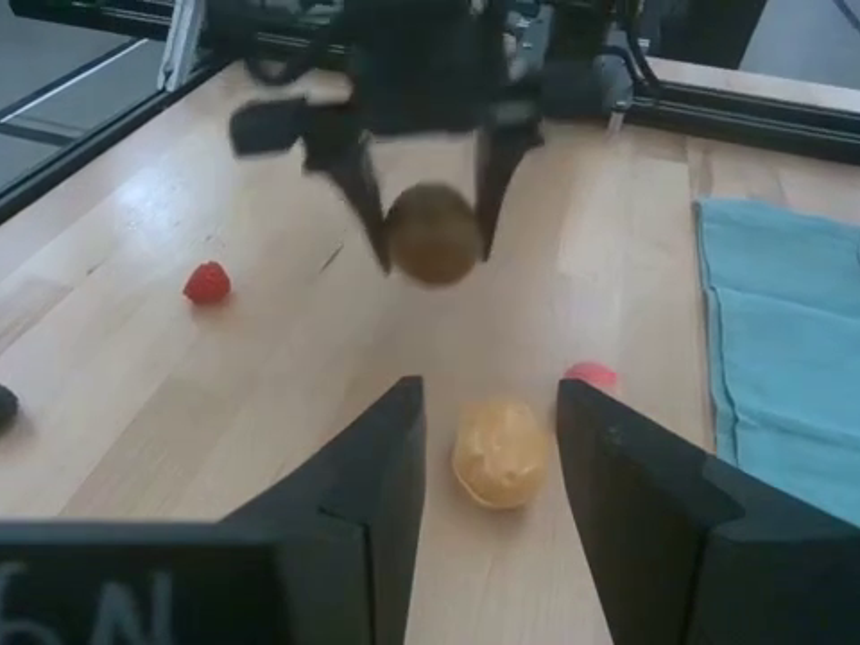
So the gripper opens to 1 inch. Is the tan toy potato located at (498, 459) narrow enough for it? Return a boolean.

false

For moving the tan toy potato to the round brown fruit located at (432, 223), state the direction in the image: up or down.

up

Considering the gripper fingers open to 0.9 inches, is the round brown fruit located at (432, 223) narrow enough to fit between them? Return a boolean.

false

